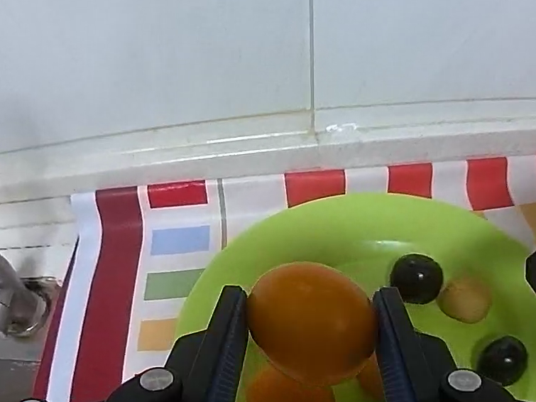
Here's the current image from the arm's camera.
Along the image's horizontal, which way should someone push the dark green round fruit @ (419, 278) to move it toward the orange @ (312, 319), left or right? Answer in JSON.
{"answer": "left"}
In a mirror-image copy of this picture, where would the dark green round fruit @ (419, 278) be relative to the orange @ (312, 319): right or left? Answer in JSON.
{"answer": "left"}
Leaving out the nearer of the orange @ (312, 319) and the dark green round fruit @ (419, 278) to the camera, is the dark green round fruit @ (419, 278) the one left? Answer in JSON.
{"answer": "yes"}
